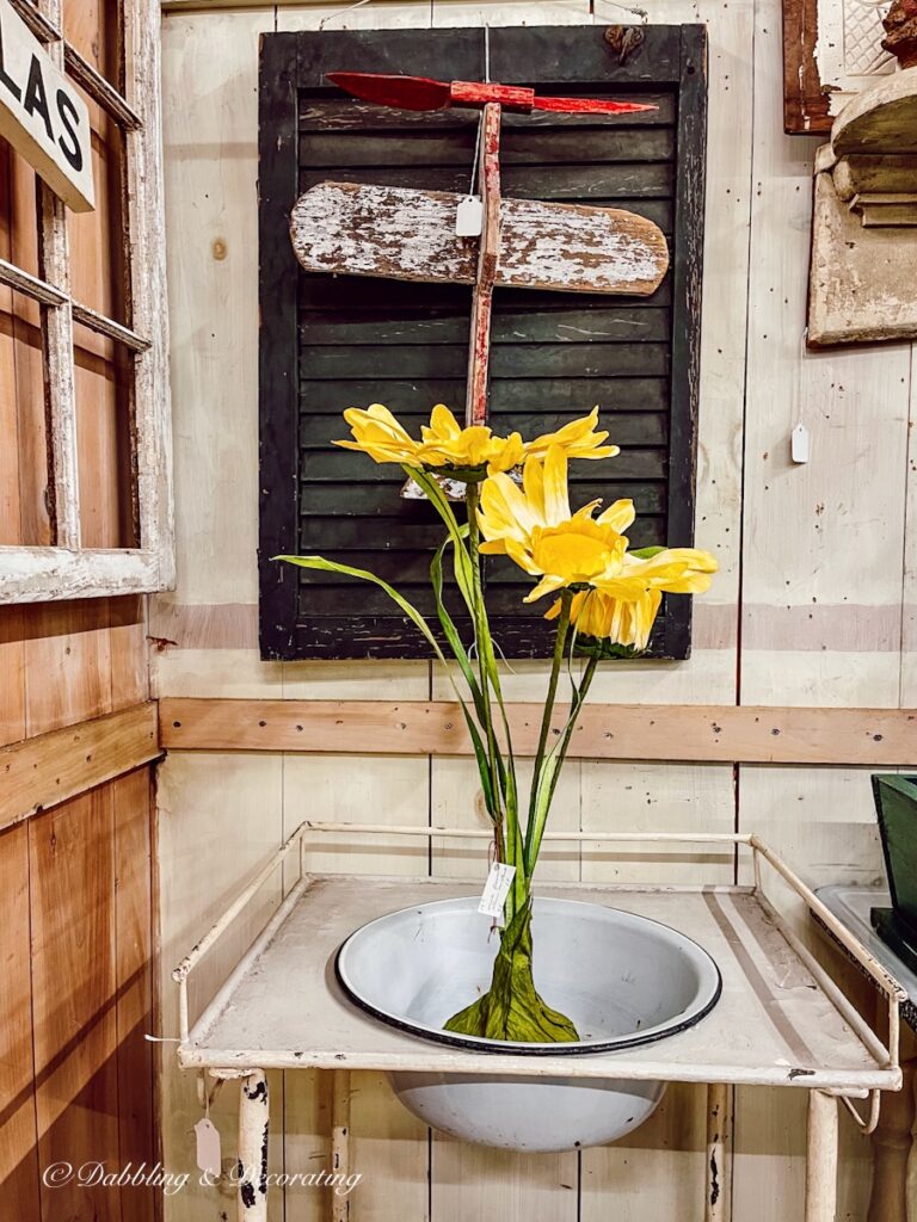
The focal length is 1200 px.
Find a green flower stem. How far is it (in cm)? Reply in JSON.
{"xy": [492, 682], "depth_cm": 110.5}
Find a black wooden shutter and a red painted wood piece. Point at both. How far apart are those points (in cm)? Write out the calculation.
Black wooden shutter: pixel (430, 319), depth ~ 140.6 cm
Red painted wood piece: pixel (465, 94), depth ~ 130.1 cm
Gap in the image plane ~ 22.3 cm
Depth gap = 140.6 - 130.1 = 10.5 cm
Straight-line distance = sqrt(gap in the image plane**2 + depth gap**2) = sqrt(22.3**2 + 10.5**2) = 24.6 cm
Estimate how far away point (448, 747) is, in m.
1.451
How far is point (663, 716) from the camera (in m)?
1.435
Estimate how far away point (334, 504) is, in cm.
142.7
